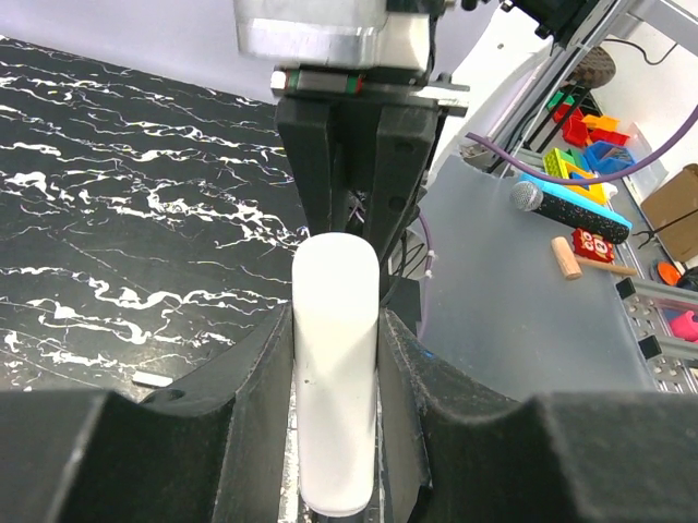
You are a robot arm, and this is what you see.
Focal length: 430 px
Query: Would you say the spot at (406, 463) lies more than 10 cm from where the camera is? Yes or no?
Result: No
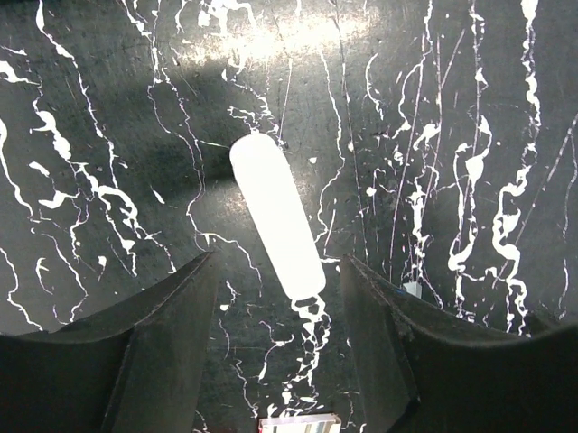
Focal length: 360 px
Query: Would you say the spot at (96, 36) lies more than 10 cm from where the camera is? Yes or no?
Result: Yes
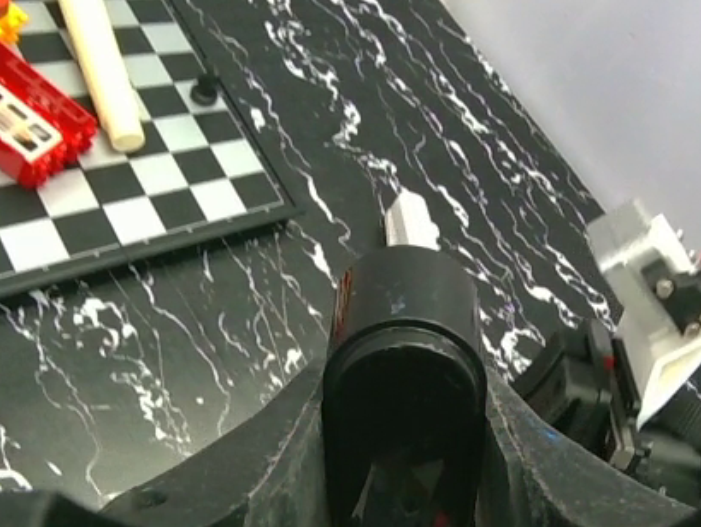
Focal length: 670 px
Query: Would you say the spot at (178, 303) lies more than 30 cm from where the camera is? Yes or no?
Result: Yes
